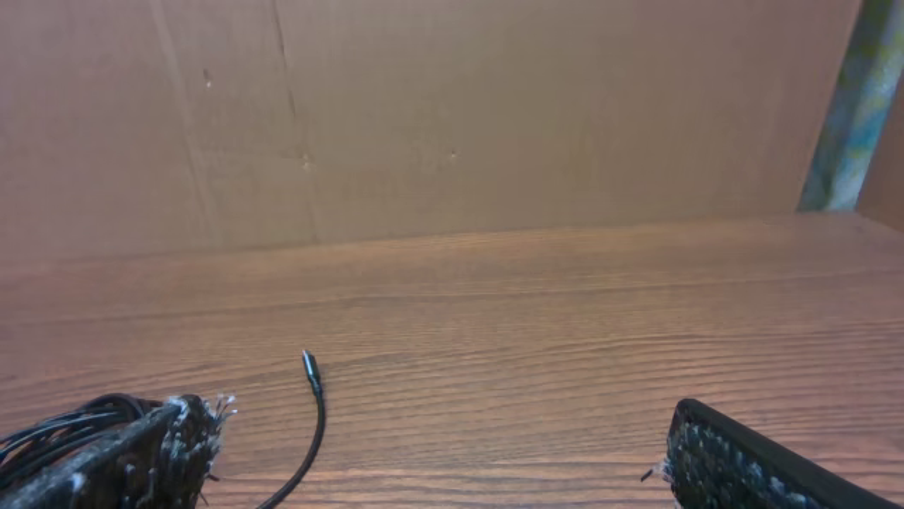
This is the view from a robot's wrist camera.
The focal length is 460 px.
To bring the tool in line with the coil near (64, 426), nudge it left.
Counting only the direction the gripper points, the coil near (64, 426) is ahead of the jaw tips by 17.0 cm.
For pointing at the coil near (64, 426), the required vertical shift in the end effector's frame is down.
